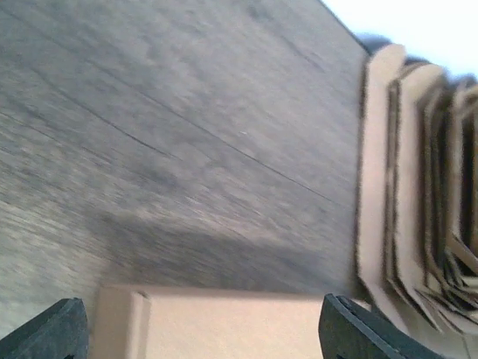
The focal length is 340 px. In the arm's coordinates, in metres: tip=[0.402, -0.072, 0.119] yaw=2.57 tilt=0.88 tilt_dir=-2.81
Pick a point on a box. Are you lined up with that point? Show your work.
Box: pixel (166, 342)
Spot straight below the gripper: (81, 294)
Offset right in the image ~ 0.023 m
Offset up in the image ~ -0.019 m
Image right, in the arm's axes = (cos(yaw), sin(yaw)) = (cos(2.57), sin(2.57)) = (-0.841, 0.541)
Image up, in the arm's axes = (-sin(yaw), cos(yaw)) = (-0.541, -0.841)
Move = offset right * image right + offset up * image up = 0.023 * (-0.841, 0.541) + (-0.019) * (-0.541, -0.841) = (-0.009, 0.028) m
New position = tip + move = (0.402, -0.072) + (-0.009, 0.028) = (0.393, -0.044) m
Distance to move = sqrt((-0.009)**2 + 0.028**2) = 0.029 m
Lined up (within 0.02 m)? 0.029 >= 0.02, so no
